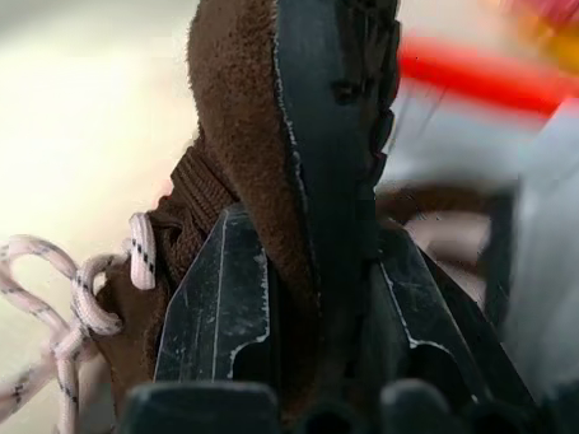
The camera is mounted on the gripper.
**Question:** What's the straight distance from the spot near x=274, y=111 over to point x=465, y=343?
**Answer:** ~4.0 cm

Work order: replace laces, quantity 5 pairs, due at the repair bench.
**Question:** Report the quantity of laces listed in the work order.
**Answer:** The work order lists 5 pairs of laces.

**Question:** Tell me how far into the scene the spot near x=274, y=111 sits, measured from the camera.
**Answer:** ~7.0 cm

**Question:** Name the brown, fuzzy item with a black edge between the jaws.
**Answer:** A shoe.

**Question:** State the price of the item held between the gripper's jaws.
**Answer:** Can't tell from the photo.

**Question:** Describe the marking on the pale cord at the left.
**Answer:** Small dark flecks.

